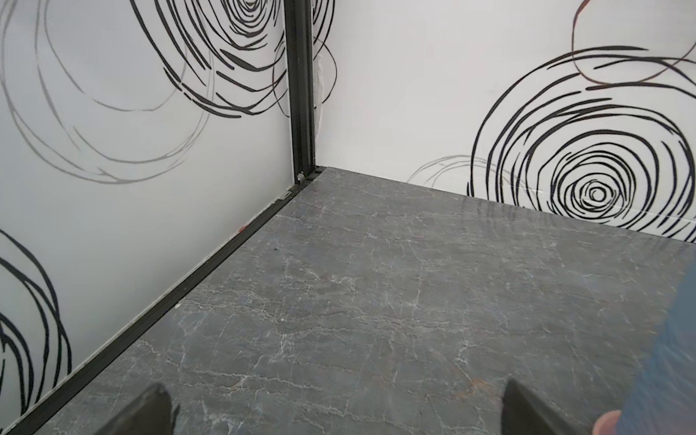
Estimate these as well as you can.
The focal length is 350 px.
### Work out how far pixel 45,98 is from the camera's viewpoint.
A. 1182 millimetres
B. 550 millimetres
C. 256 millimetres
C

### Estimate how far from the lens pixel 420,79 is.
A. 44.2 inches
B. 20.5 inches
B

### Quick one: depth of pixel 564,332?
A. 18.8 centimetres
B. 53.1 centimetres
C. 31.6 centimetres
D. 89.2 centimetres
C

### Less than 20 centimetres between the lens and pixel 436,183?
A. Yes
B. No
B

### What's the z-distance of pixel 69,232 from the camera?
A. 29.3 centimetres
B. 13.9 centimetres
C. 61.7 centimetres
A

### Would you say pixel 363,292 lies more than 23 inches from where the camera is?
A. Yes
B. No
B

